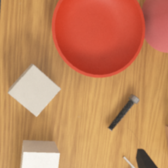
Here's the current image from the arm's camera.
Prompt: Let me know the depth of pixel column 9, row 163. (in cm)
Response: 25.1 cm.

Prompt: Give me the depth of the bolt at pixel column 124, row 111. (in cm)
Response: 27.3 cm.

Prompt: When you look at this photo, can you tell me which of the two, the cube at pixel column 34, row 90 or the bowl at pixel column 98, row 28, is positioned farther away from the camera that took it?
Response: The bowl.

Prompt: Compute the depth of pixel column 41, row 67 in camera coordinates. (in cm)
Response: 25.0 cm.

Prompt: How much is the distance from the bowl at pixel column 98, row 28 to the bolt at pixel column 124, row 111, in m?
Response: 0.100 m.

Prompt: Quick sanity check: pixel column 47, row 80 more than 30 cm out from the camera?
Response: Nope.

